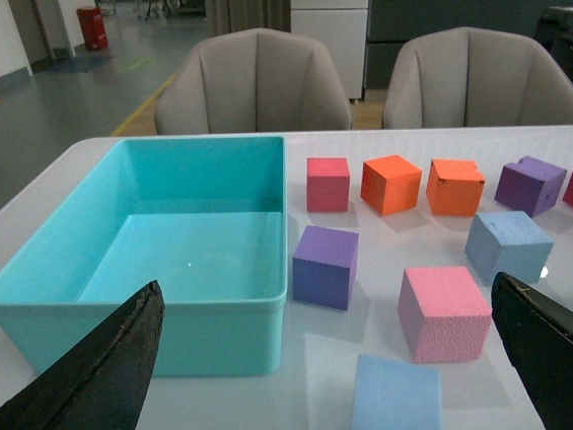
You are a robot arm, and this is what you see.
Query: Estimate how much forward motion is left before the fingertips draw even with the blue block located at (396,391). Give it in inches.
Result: The blue block located at (396,391): 3.6 inches.
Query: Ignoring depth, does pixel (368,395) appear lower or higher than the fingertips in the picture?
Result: In the picture, pixel (368,395) appears lower than the fingertips.
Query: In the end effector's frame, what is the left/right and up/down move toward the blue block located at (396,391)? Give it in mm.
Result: You'd move 70 millimeters right and 184 millimeters down.
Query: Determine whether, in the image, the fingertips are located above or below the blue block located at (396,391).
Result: The fingertips appear above the blue block located at (396,391) in the image.
